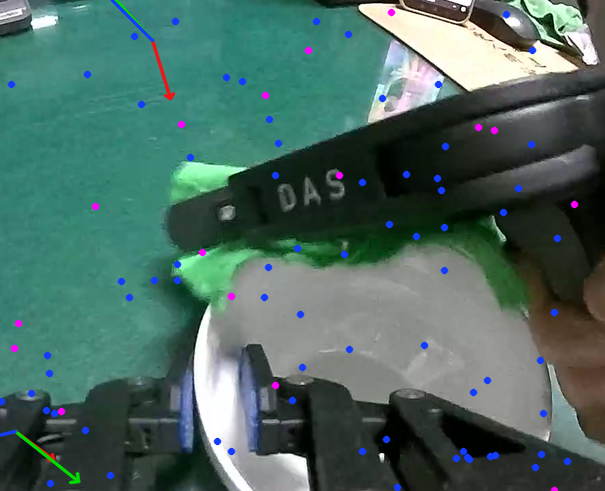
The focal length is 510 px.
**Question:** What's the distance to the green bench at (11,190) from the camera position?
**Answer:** 0.228 m

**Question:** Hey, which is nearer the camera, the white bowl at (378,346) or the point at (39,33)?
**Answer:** the white bowl at (378,346)

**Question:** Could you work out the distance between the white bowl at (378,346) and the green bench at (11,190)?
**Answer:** 0.194 m

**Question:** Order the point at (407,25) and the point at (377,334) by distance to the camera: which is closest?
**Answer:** the point at (377,334)

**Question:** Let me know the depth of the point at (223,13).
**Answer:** 0.403 m

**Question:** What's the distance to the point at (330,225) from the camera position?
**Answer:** 0.112 m

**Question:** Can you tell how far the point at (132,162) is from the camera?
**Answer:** 0.257 m

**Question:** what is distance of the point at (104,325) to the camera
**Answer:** 0.191 m

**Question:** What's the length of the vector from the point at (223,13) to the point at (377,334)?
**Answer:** 0.334 m

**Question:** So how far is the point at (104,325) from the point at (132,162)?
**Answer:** 0.102 m

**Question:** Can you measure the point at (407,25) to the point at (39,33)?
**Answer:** 0.329 m

